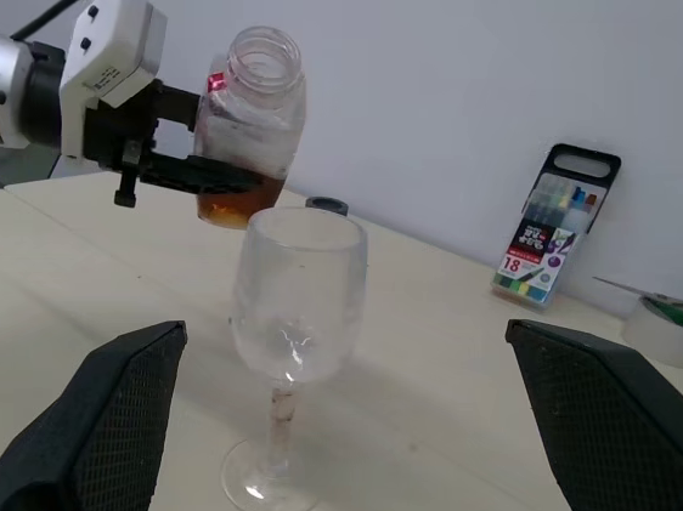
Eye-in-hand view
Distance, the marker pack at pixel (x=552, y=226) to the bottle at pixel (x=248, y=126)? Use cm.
43.8
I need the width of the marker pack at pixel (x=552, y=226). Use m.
0.073
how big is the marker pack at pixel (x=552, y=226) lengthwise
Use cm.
19.3
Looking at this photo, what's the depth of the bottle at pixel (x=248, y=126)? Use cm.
25.7
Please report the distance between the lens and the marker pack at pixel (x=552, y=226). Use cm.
55.3
